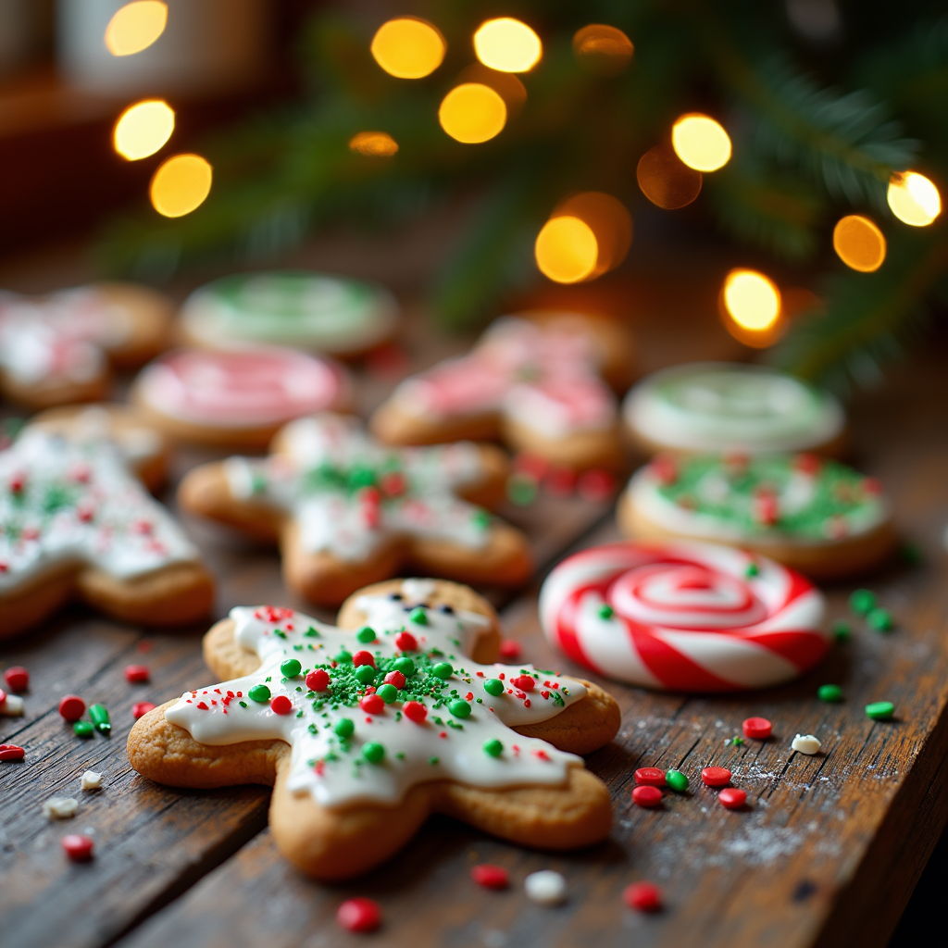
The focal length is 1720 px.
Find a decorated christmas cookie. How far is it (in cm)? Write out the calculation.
Location: (386, 727)
Endpoints: (151, 712), (605, 742)
Apparent size = √((605 - 151)² + (742 - 712)²) = 455 px
True size ≈ 8.4 cm
Depth = focal length · true size / apparent size = 1720 · 8.4 / 455 = 31.8 cm
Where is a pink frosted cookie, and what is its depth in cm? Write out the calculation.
Location: (237, 392)
Endpoints: (134, 398), (347, 385)
Apparent size = √((347 - 134)² + (398 - 385)²) = 213 px
True size ≈ 5.7 cm
Depth = focal length · true size / apparent size = 1720 · 5.7 / 213 = 46.0 cm
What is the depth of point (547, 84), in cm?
51.7
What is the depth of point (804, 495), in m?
0.41
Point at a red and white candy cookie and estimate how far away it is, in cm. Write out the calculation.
Location: (684, 617)
Endpoints: (540, 602), (827, 633)
Apparent size = √((827 - 540)² + (633 - 602)²) = 289 px
True size ≈ 6.1 cm
Depth = focal length · true size / apparent size = 1720 · 6.1 / 289 = 36.3 cm
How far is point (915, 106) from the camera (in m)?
0.47
